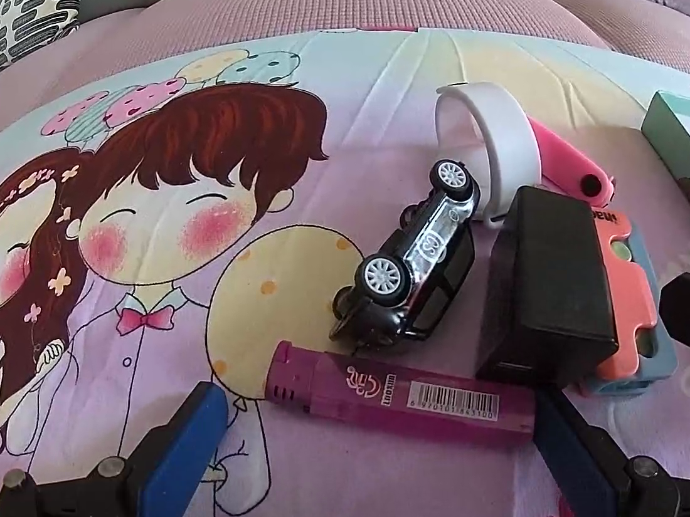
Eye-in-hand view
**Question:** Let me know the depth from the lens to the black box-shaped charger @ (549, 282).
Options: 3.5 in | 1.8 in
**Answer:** 3.5 in

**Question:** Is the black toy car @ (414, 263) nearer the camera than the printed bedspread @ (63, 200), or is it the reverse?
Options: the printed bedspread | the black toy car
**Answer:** the black toy car

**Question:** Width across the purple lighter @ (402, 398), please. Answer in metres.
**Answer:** 0.019 m

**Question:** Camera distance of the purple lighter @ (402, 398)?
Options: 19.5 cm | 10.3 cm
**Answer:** 10.3 cm

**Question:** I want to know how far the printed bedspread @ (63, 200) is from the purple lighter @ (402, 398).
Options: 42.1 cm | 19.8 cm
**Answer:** 19.8 cm

